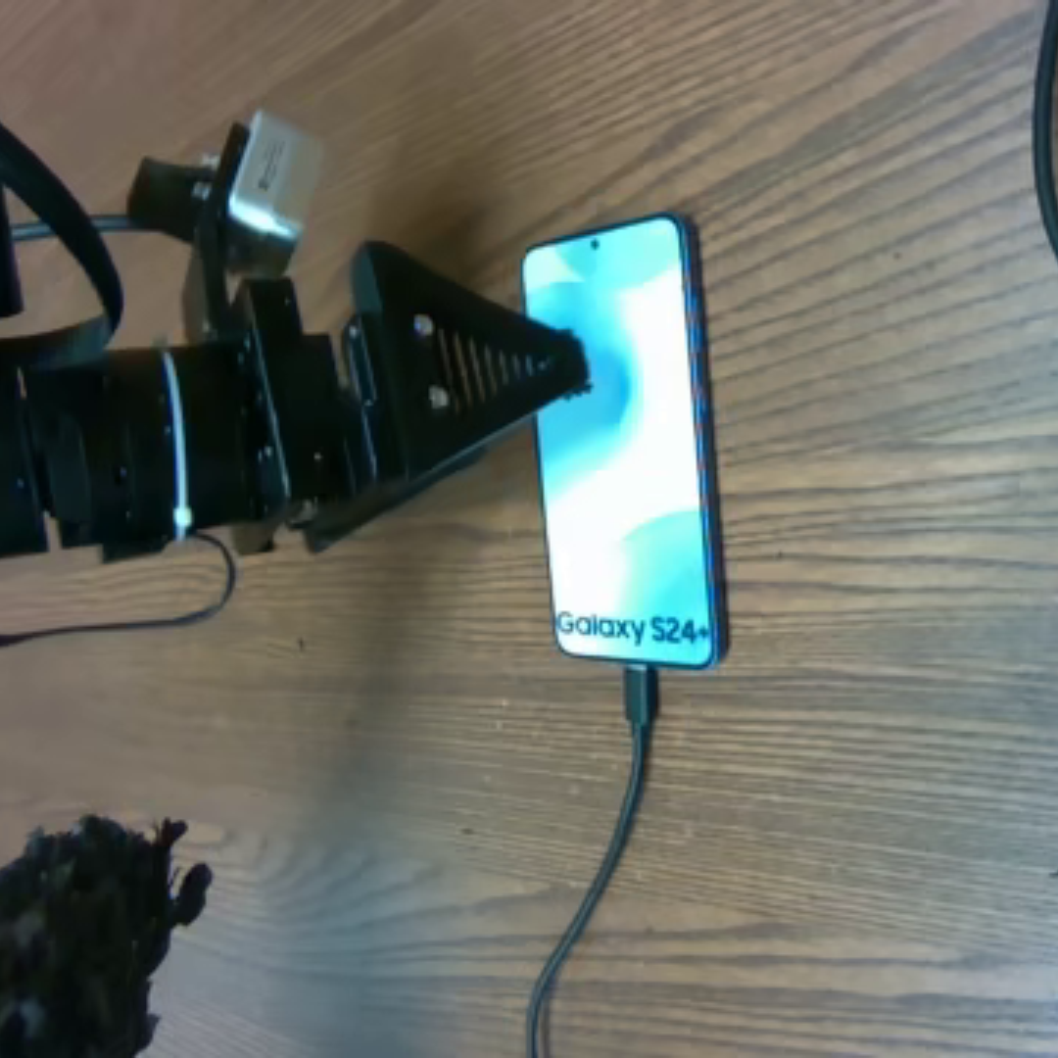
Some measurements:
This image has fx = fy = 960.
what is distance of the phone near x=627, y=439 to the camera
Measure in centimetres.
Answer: 34.8 centimetres.
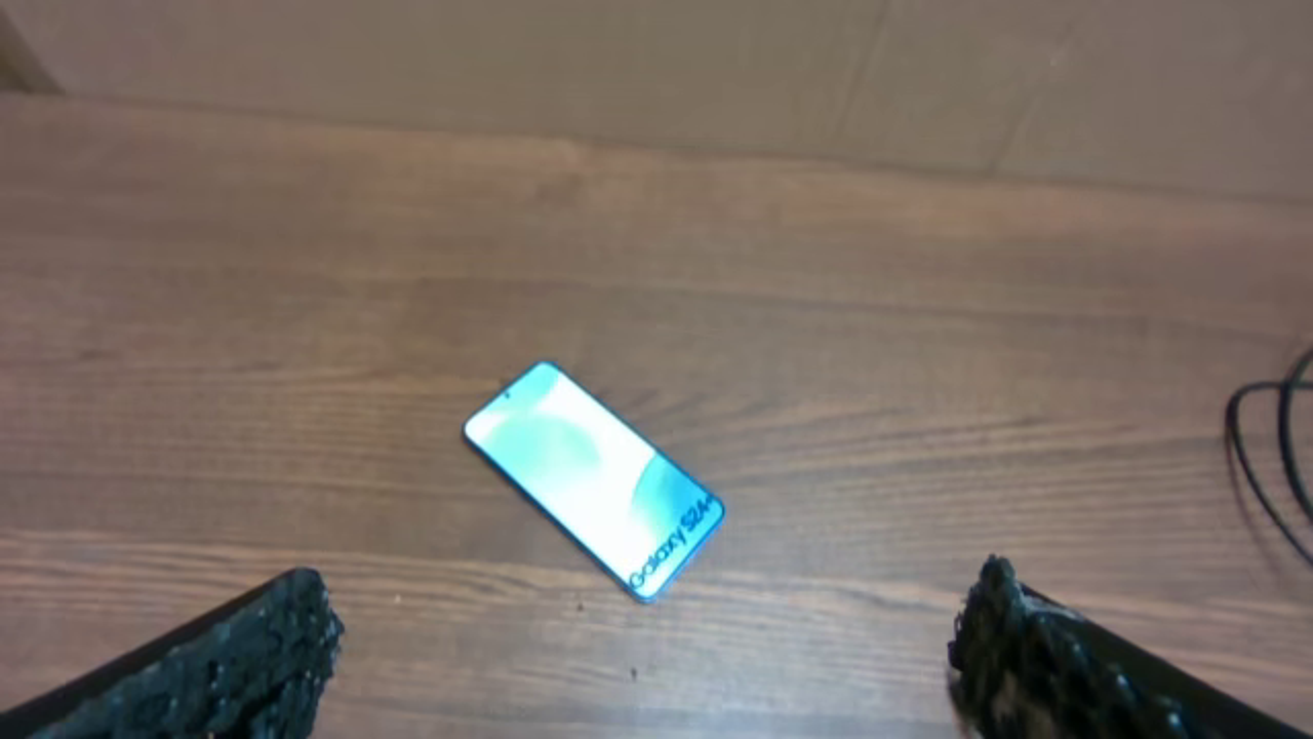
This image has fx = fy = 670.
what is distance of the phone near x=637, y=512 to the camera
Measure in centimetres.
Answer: 39.4 centimetres.
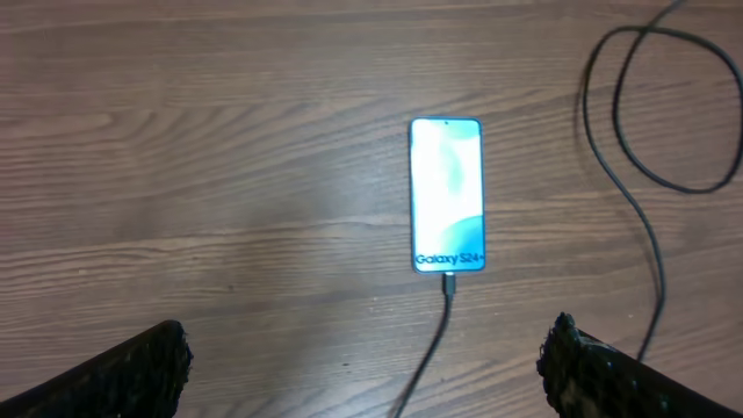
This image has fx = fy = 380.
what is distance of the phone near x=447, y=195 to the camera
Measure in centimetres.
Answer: 39.1 centimetres.
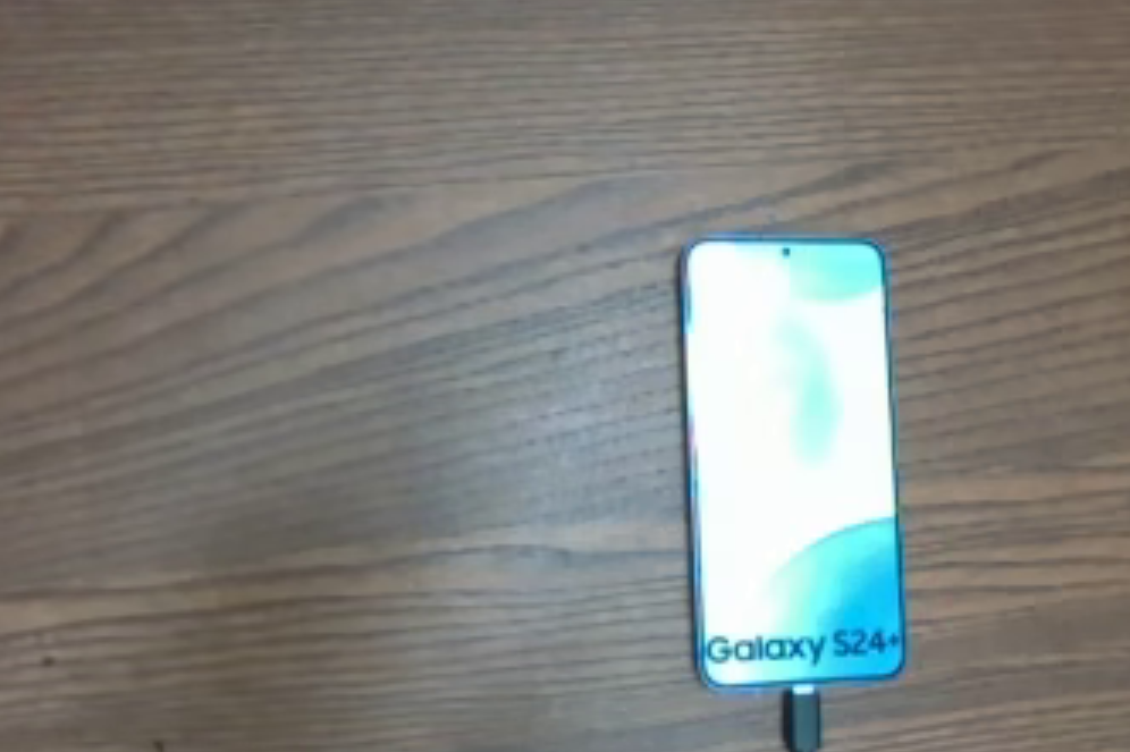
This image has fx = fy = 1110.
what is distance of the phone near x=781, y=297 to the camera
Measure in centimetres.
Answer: 39.8 centimetres.
